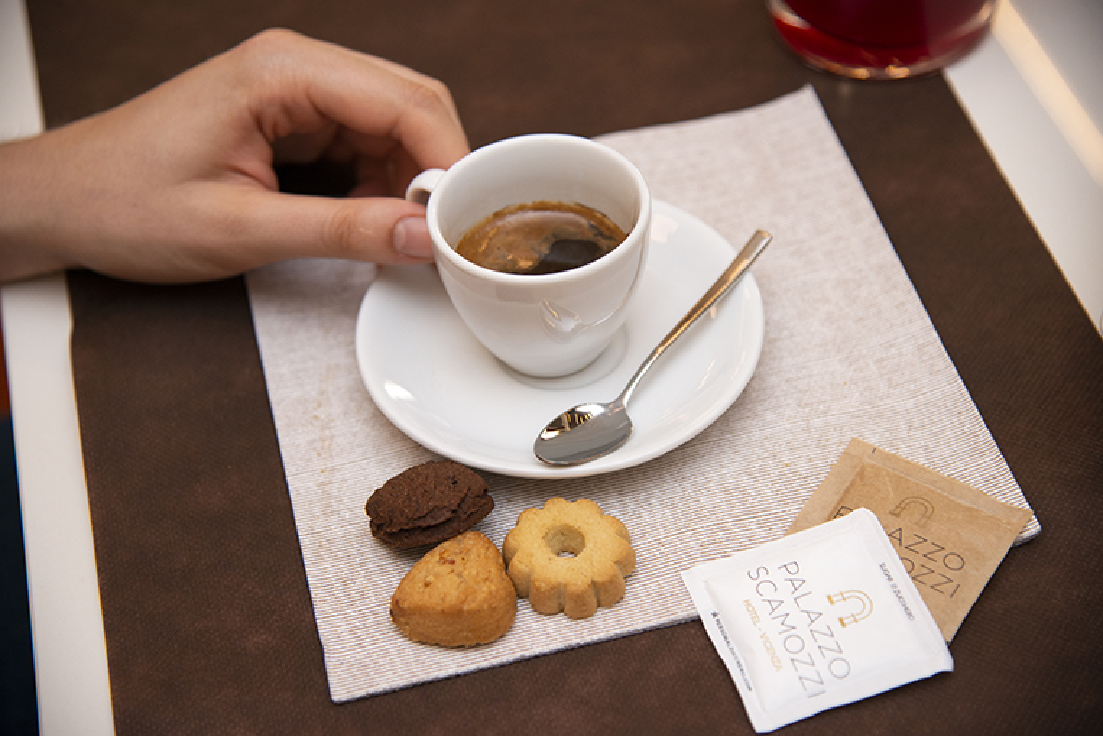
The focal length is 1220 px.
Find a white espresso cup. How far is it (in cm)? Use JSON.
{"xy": [545, 300], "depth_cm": 34.1}
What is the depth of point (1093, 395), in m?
0.375
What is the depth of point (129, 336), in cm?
41.5
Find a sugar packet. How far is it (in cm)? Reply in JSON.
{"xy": [923, 525], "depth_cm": 34.4}
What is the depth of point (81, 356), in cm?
41.0
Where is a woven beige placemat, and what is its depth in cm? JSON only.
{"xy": [665, 499], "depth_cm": 36.3}
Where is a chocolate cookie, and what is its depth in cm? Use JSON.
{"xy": [428, 505], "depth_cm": 34.4}
